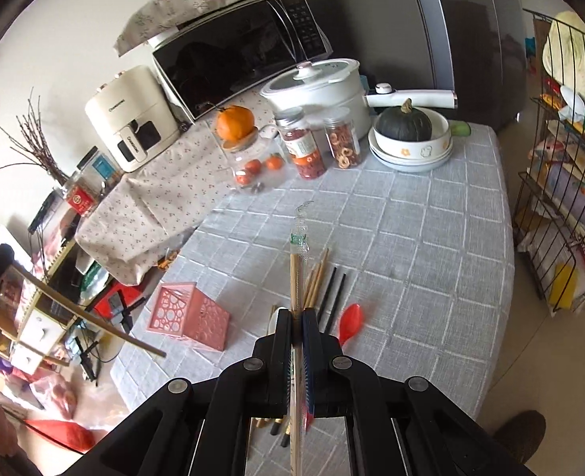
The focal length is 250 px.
The estimated distance from the grey checked table at column 435, row 227 to the red spoon at column 351, row 323 is 0.19 m.
The distance from the camera to the grey checked table at column 435, row 227 is 0.33 m.
Relative to the camera, the red spoon at column 351, row 323 sits at a depth of 0.28 m.
Relative to the camera, the point at column 244, row 285 sits at a depth of 0.40 m.
